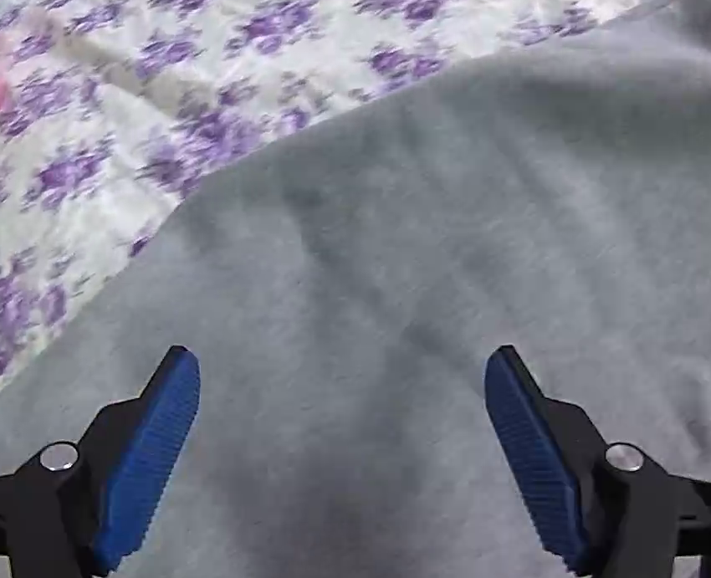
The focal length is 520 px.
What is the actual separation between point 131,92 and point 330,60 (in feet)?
0.44

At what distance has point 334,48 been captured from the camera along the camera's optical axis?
26.4 cm

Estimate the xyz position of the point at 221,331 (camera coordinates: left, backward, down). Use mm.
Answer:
(49, -186, 16)

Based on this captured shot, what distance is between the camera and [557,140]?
0.17 metres

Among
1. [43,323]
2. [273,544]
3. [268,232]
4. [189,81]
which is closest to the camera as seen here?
[273,544]

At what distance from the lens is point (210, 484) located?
0.571 feet

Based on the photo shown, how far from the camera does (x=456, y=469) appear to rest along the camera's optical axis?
159 millimetres

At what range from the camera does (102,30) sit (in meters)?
0.32

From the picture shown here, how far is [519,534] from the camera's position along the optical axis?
0.490 ft

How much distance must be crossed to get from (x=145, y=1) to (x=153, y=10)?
0.066ft

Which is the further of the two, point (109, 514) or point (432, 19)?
point (432, 19)

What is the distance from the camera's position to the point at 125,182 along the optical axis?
262 millimetres

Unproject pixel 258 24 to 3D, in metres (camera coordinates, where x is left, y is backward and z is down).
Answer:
(0.061, -0.287, -0.164)

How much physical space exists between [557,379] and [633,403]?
29mm

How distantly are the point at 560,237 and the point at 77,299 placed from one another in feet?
0.73

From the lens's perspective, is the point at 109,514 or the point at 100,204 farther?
the point at 100,204

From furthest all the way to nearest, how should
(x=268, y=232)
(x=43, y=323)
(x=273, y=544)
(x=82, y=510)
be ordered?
(x=43, y=323) → (x=268, y=232) → (x=273, y=544) → (x=82, y=510)

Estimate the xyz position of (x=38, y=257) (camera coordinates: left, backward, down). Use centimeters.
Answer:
(17.8, -24.9, -1.3)

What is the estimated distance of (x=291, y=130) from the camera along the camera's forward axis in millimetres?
253

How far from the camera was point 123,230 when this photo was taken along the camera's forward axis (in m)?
0.25

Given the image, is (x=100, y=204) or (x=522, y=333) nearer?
(x=522, y=333)

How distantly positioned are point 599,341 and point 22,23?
523mm
